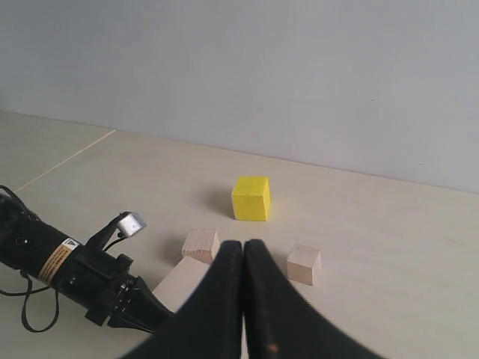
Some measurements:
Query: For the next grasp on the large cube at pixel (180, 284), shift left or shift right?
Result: Left
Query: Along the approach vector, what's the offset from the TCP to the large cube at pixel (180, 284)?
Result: 11.6 inches
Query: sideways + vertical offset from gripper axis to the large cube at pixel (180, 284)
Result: 2.9 inches to the left; 9.4 inches down
